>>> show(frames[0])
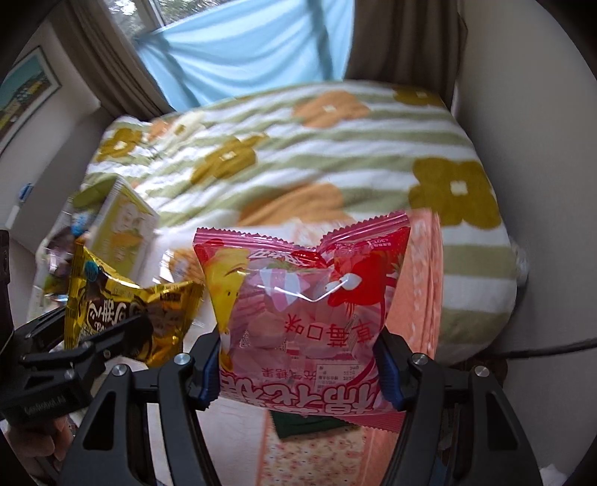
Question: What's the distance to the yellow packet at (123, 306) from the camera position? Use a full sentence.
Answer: The camera sees the yellow packet at (123, 306) at a depth of 0.098 m.

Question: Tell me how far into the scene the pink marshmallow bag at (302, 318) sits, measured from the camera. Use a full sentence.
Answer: The distance between the camera and the pink marshmallow bag at (302, 318) comes out to 0.083 m.

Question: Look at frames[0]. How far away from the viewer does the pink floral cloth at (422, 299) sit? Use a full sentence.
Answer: The pink floral cloth at (422, 299) is at a depth of 0.191 m.

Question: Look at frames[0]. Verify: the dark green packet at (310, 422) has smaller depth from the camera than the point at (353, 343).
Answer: no

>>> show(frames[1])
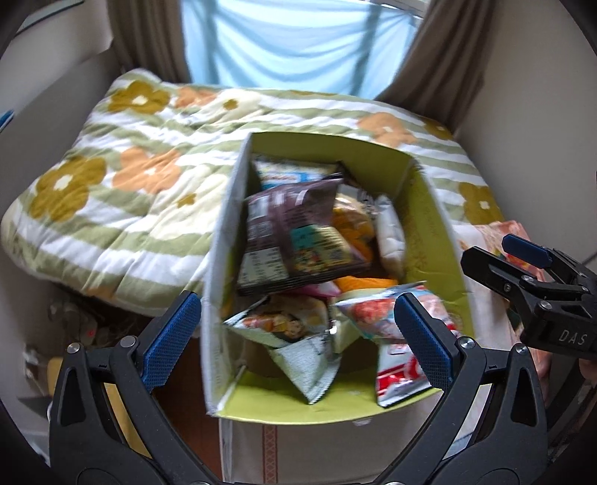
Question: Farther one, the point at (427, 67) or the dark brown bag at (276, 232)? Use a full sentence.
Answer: Of the point at (427, 67) and the dark brown bag at (276, 232), the one with the larger depth is the point at (427, 67).

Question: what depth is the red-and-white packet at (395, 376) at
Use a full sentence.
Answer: The red-and-white packet at (395, 376) appears at a camera distance of 0.146 m.

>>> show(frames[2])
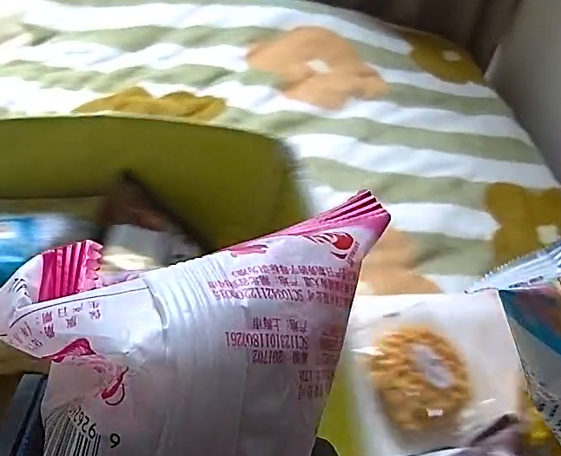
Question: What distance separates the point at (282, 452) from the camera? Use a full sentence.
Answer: In camera coordinates, the point at (282, 452) has a depth of 0.083 m.

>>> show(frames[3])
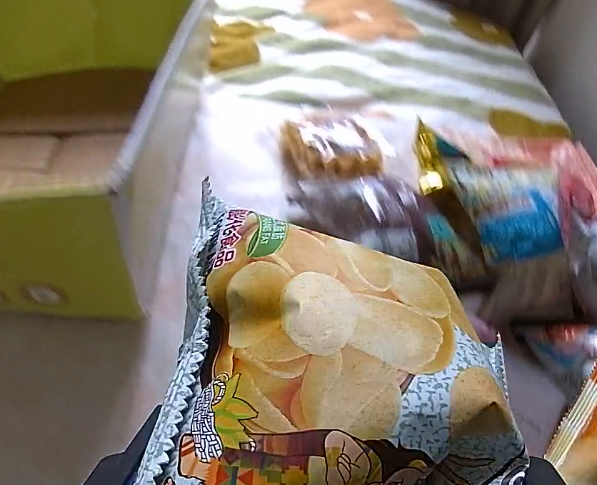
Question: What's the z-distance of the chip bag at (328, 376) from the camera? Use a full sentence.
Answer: Along the camera's viewing axis, the chip bag at (328, 376) is 0.085 m out.

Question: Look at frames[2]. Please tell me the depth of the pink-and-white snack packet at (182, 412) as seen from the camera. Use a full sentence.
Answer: In camera coordinates, the pink-and-white snack packet at (182, 412) has a depth of 0.078 m.

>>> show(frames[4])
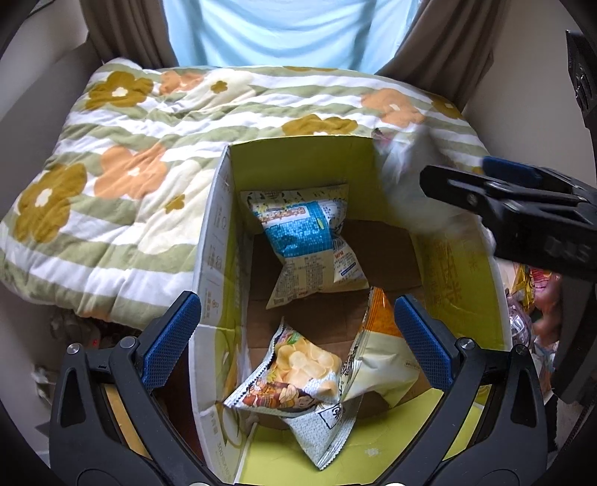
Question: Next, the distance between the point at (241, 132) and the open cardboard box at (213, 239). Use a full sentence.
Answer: Between the point at (241, 132) and the open cardboard box at (213, 239), the distance is 0.591 m.

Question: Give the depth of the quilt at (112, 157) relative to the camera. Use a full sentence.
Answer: Along the camera's viewing axis, the quilt at (112, 157) is 0.515 m out.

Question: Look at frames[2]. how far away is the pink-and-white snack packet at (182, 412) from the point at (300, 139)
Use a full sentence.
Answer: A straight line from the point at (300, 139) to the pink-and-white snack packet at (182, 412) would be 0.854 m long.

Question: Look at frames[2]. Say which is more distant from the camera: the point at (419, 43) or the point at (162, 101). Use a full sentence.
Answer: Of the point at (419, 43) and the point at (162, 101), the one sitting further away is the point at (419, 43).

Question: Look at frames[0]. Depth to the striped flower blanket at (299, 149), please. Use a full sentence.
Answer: The striped flower blanket at (299, 149) lies at roughly 0.629 m from the camera.

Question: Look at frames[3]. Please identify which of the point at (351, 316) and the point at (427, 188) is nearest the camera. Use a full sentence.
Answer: Of the two, the point at (351, 316) and the point at (427, 188), the one nearest the camera is the point at (351, 316).

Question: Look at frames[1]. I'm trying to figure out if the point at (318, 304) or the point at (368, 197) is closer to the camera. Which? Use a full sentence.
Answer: From the camera's viewpoint, the closer of the point at (318, 304) and the point at (368, 197) is the point at (318, 304).

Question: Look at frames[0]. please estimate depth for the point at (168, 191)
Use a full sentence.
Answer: Seen from the camera, the point at (168, 191) lies at a depth of 0.688 m.

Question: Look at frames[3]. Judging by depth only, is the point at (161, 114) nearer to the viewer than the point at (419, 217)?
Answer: yes

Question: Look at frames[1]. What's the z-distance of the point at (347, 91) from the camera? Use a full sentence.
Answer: Relative to the camera, the point at (347, 91) sits at a depth of 1.198 m.

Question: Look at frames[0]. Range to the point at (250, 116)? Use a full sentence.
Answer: Seen from the camera, the point at (250, 116) lies at a depth of 0.801 m.

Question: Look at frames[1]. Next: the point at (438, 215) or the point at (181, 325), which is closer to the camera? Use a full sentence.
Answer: The nearer to the camera, of the point at (438, 215) and the point at (181, 325), is the point at (181, 325).

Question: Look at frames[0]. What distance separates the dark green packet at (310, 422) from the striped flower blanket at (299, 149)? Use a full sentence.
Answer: Measured in 3D, the distance from the dark green packet at (310, 422) to the striped flower blanket at (299, 149) is 0.653 m.

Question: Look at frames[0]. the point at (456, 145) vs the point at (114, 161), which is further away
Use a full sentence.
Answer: Between the point at (456, 145) and the point at (114, 161), the greater distance from the camera belongs to the point at (114, 161).

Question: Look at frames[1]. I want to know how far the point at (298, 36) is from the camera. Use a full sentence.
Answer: Looking through the camera, the point at (298, 36) is about 0.929 m away.

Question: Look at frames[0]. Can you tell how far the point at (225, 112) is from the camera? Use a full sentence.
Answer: The distance from the camera to the point at (225, 112) is 0.862 m.

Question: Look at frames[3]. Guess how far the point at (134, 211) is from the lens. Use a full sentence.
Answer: As far as I can tell, the point at (134, 211) is 0.205 m from the camera.

